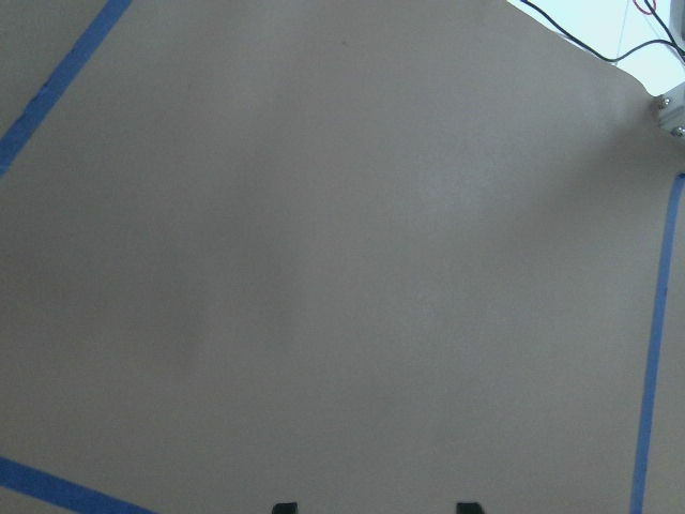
Out of point (146, 398) and point (513, 215), the one further from the camera is point (513, 215).
Weighing point (660, 211) against point (400, 387) for camera distance, the nearer is point (400, 387).
The distance between the lens and point (650, 416) is 32.1 centimetres.
As far as I can tell, point (633, 469) is 30.6 centimetres from the camera.
Looking through the camera, point (410, 61) is about 33.2 centimetres away.
The actual distance between point (410, 61) and point (650, 416) is close to 28.0 centimetres.
